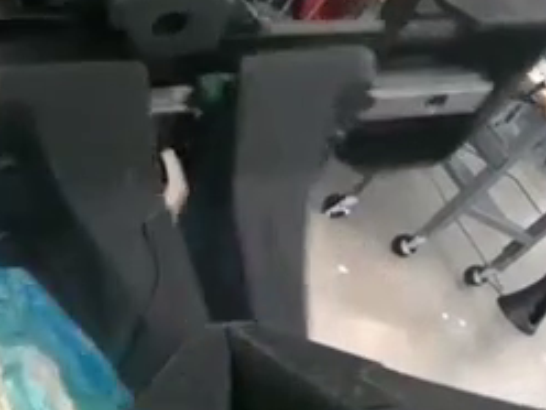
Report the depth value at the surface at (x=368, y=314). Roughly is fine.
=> About 10 feet
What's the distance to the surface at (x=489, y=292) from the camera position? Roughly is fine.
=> About 14 feet
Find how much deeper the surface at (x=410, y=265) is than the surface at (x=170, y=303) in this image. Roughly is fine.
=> About 12 feet
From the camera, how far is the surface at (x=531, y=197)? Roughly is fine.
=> About 14 feet
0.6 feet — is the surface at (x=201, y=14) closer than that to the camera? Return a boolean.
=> True
